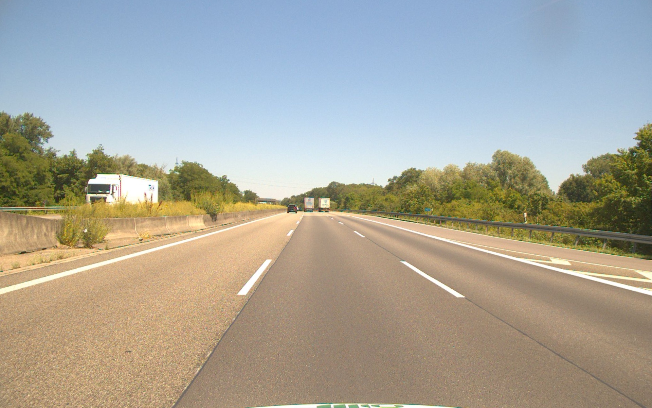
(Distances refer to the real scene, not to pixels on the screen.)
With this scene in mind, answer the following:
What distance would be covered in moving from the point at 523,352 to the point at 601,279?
7.68 meters

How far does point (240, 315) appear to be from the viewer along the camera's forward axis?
7.55 metres

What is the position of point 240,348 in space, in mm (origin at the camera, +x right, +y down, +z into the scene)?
(-947, 1474, 5731)

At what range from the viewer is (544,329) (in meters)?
6.90

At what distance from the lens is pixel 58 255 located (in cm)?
1403

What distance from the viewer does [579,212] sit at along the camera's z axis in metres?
36.5

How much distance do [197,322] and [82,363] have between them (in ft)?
6.50

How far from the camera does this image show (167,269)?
494 inches

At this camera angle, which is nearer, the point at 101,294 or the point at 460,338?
the point at 460,338

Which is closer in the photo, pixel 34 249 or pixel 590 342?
pixel 590 342

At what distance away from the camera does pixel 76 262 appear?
13753 mm

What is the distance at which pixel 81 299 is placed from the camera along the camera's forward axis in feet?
28.0

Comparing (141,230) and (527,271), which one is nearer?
(527,271)

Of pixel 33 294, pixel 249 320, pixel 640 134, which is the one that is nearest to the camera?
pixel 249 320

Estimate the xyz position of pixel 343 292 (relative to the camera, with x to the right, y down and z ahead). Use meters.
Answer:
(0.21, 1.52, 9.53)

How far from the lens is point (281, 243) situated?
2162 cm

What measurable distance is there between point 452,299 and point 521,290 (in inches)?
68.3

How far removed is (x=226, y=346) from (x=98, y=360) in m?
1.25

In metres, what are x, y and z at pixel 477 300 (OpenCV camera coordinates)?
(2.40, 1.56, 9.01)

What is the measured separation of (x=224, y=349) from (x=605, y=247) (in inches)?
890

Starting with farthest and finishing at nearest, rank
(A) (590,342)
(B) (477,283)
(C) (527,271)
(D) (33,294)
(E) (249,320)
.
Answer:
(C) (527,271) → (B) (477,283) → (D) (33,294) → (E) (249,320) → (A) (590,342)

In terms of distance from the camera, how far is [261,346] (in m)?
5.92

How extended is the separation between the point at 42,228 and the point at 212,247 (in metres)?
5.31
